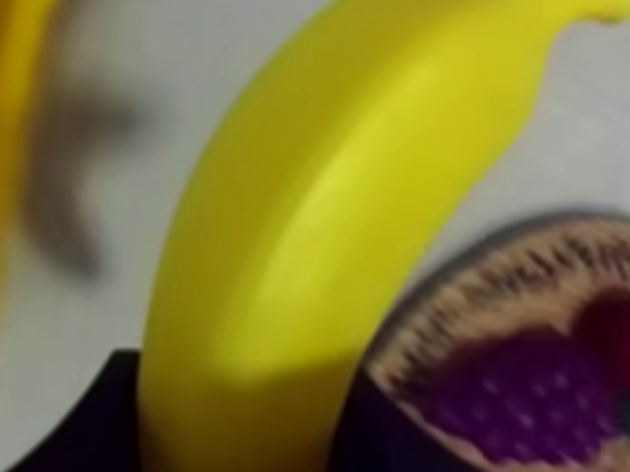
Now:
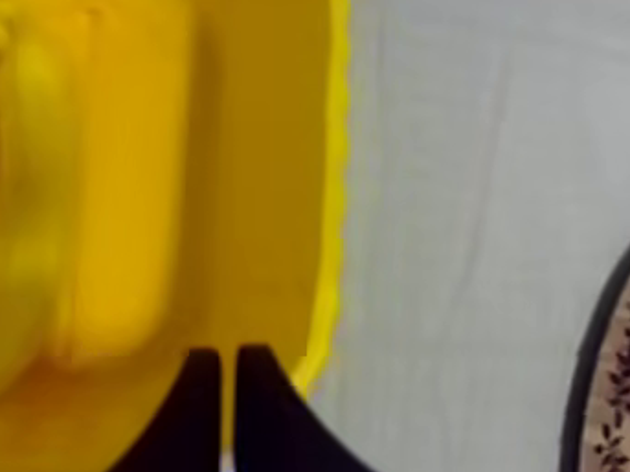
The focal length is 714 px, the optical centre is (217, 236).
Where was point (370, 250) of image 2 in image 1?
[134, 212]
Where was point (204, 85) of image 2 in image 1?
out of view
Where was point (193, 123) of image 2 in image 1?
out of view
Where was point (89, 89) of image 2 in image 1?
out of view
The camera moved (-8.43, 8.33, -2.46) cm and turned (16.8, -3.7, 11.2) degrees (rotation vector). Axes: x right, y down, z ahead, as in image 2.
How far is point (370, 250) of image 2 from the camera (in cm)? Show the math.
Same point in image 1: (134, 212)
Lens distortion: small
Without the rotation = (134, 212) rotated by (-16.8, 3.7, -11.2) degrees = (196, 437)
Parallax in y = 437 - 250 = 187 px
Pixels from centre = 437 - 236 = 201 px
Depth = (focal length * move down - pixels from centre * move ahead) / parallax = (714 * 8.33 - 201 * (-2.46)) / 187 = (5947.62 - (-494.46)) / 187 = 6442.08 / 187 = 34.4 cm
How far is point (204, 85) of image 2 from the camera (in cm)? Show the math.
Same point in image 1: out of view, so can't triangulate
Depth by eye: about 33.0 cm
